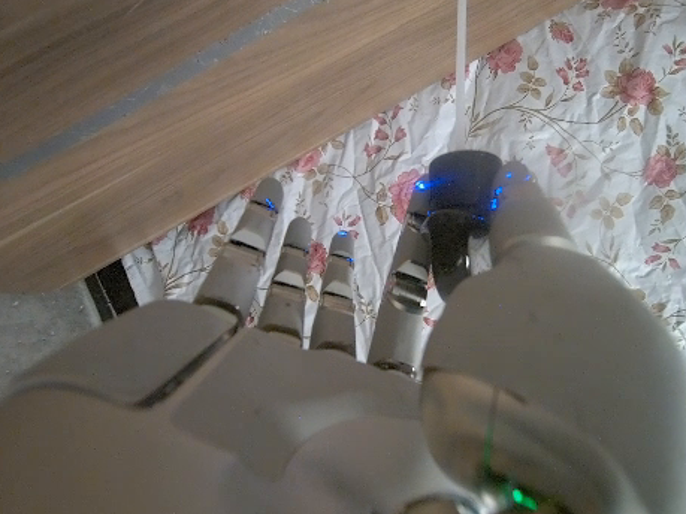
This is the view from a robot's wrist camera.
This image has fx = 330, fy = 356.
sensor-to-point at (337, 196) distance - 57 cm
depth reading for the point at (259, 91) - 39 cm
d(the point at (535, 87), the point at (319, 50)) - 37 cm
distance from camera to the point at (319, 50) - 38 cm
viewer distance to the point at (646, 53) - 49 cm
